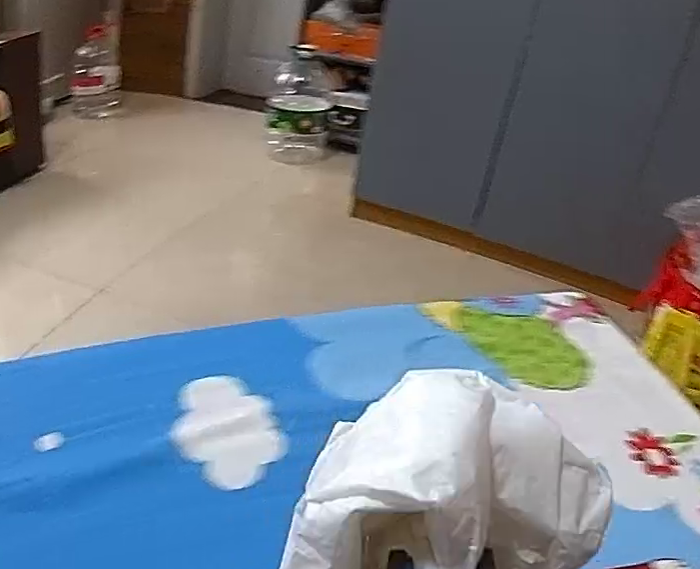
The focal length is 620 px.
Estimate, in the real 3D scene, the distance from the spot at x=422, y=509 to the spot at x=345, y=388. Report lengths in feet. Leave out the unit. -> 1
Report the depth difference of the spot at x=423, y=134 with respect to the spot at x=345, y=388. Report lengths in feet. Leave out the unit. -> 5
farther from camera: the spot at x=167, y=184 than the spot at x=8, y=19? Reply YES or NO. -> NO.
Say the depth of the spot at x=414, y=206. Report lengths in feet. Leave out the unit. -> 6
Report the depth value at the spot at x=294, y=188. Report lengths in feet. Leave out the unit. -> 7
